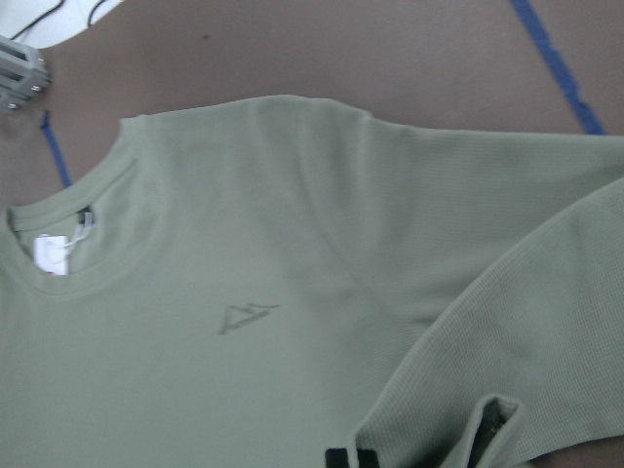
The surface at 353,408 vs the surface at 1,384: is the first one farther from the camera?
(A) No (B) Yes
A
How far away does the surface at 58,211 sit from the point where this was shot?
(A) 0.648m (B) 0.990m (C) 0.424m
C
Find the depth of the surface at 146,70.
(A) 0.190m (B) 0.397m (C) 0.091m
B
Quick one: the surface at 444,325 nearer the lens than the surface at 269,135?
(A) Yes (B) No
A
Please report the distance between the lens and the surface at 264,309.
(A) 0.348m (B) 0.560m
A
